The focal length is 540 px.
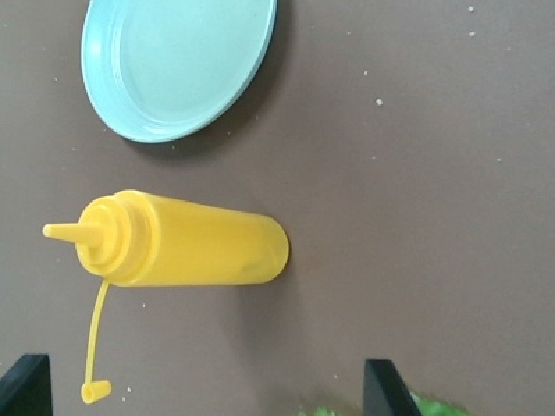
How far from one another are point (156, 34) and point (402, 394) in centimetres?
32.8

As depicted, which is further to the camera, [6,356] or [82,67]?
[6,356]

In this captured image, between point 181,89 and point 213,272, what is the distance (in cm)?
15.1

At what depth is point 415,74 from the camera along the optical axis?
0.314m

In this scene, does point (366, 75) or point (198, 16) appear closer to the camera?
point (366, 75)

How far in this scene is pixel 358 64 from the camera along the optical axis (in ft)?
1.078

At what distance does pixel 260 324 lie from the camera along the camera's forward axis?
37.0 centimetres

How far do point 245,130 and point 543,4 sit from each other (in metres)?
0.189

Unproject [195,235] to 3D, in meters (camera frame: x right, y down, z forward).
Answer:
(-0.041, 0.014, 0.269)

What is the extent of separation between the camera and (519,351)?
0.302 meters

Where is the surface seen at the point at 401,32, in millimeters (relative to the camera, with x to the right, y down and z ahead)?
(73, -104, 316)

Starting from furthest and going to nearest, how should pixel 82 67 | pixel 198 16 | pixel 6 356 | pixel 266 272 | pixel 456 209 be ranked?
pixel 6 356, pixel 82 67, pixel 198 16, pixel 266 272, pixel 456 209

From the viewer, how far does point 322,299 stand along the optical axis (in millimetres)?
349

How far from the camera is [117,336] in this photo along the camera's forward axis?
428mm

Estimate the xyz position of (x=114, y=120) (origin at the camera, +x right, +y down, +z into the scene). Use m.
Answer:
(-0.119, -0.064, 0.385)

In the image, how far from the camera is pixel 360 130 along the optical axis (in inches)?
13.02

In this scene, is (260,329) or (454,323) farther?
(260,329)

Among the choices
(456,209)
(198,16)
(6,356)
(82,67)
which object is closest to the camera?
(456,209)

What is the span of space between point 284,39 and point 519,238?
18.6 cm

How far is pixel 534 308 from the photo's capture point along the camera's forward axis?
297 millimetres

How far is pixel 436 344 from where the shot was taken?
0.320m

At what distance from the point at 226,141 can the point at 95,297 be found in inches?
6.92

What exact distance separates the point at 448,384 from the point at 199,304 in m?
0.173
